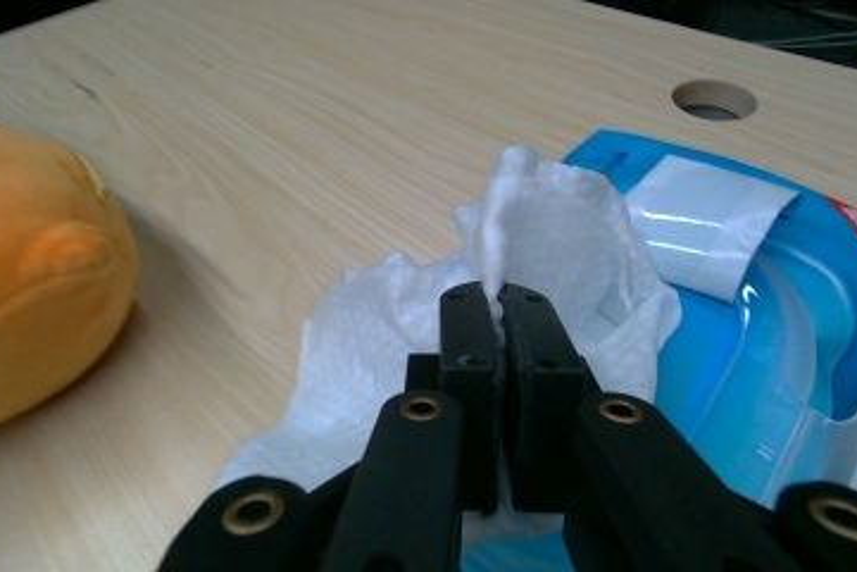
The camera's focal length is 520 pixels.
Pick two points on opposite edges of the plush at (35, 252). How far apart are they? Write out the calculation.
Physical size ≈ 10.1 cm
Edge pixels: (35, 139), (35, 403)
Size in the image = 403 − 139 = 264 px
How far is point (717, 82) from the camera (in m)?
0.334
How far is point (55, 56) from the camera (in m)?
0.444
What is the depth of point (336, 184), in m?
0.292
